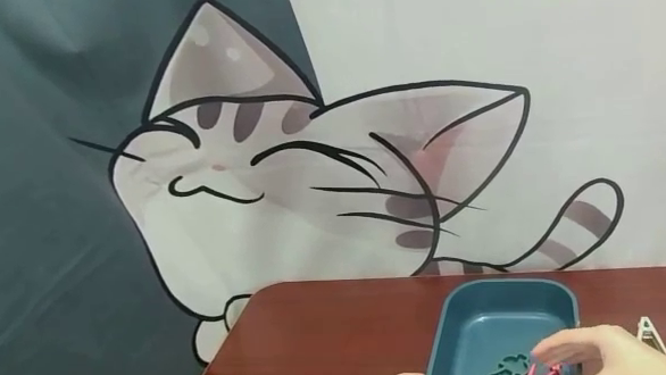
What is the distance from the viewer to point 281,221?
0.802 m

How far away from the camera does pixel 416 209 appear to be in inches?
28.96

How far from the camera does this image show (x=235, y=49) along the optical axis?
2.169ft

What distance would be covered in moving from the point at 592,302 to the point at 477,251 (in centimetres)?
18.2

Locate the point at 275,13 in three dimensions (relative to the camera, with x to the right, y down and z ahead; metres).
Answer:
(-0.056, -0.205, 0.623)

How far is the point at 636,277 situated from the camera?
2.213 ft

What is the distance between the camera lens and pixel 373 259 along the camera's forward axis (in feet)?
2.638

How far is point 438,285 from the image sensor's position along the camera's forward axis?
0.784 m

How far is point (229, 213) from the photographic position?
811 millimetres

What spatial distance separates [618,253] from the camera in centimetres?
67.9

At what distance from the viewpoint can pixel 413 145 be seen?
67.3 cm

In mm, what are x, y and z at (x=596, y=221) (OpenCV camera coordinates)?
(351, 49, 658)

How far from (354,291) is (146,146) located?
1.151ft

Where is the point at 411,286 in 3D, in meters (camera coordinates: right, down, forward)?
(0.115, 0.168, 0.802)
